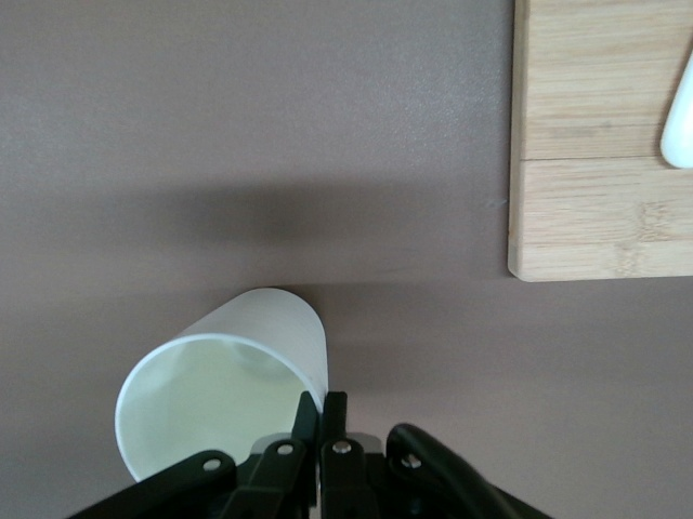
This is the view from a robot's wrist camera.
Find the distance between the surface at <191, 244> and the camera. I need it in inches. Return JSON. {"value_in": 8.2}
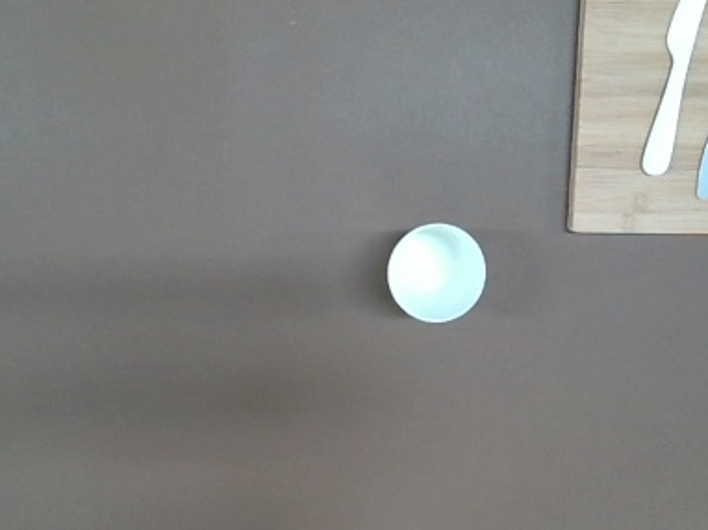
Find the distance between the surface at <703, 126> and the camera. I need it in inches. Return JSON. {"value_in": 23.9}
